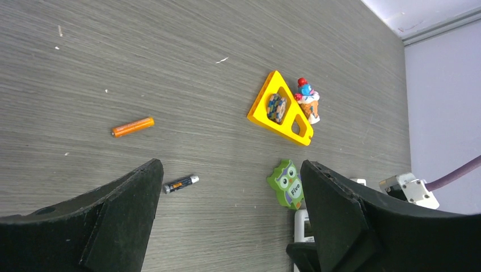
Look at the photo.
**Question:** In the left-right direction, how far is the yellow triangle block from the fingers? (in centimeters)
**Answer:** right by 5.8

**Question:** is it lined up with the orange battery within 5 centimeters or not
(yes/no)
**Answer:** No.

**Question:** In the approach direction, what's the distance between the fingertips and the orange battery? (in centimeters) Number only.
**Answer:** 9.7

